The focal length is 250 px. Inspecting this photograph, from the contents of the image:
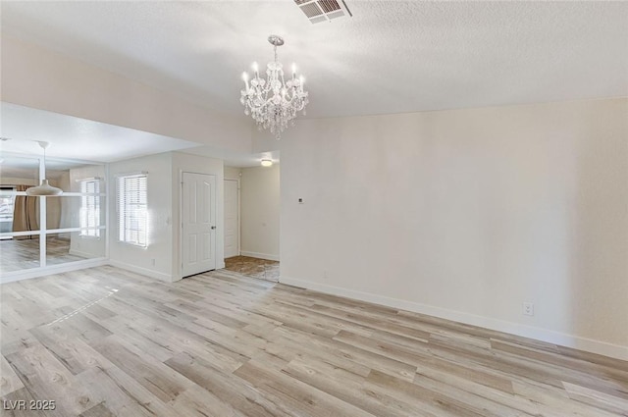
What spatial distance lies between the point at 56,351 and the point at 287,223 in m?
3.16

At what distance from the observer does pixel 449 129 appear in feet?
10.9

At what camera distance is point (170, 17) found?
1857 mm

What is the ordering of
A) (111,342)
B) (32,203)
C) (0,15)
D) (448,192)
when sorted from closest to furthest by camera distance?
1. (0,15)
2. (111,342)
3. (448,192)
4. (32,203)

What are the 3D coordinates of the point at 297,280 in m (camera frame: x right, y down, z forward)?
(-0.29, 1.27, 4.46)

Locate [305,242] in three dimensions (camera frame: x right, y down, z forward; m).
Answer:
(-0.15, 0.60, 4.39)

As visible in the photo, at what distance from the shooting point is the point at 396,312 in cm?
352

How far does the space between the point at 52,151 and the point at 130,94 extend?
3.11 meters

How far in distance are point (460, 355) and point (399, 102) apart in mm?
2973

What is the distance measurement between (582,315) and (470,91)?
272 centimetres

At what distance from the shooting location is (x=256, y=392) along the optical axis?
2.03 m

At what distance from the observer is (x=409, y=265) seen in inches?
140

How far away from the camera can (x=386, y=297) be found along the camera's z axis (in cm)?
373

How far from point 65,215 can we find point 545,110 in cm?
892

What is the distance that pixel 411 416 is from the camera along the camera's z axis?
5.94ft

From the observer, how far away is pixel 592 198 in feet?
8.79

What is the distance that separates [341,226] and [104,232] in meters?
5.80

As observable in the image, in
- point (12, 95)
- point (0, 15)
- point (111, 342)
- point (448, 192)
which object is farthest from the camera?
point (448, 192)

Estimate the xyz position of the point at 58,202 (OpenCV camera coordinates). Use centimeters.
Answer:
(-573, -13, 562)

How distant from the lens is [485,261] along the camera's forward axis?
10.3ft

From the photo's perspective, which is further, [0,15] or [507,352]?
[507,352]

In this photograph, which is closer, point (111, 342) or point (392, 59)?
point (392, 59)

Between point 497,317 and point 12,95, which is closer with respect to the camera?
point 12,95
